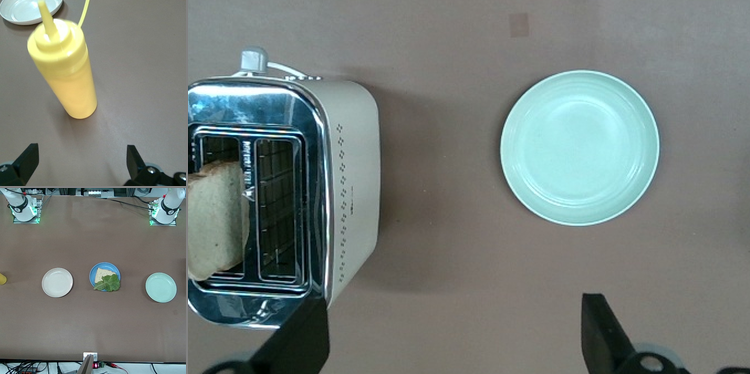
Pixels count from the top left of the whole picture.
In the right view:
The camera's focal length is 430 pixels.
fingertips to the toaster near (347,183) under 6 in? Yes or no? no
